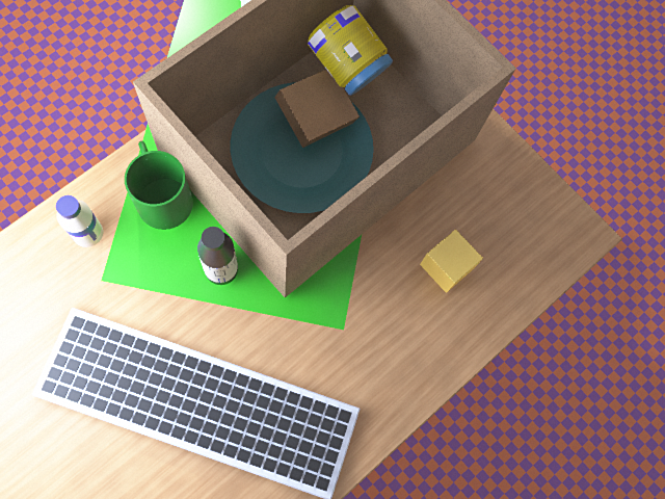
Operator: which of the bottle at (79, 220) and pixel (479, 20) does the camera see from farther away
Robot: Pixel (479, 20)
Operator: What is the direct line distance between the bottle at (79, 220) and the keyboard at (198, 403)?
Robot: Around 30.0 cm
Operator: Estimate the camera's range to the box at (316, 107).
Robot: Around 112.8 cm
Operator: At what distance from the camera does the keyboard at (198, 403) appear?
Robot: Around 103.5 cm
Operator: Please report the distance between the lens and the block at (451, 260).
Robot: Around 107.8 cm
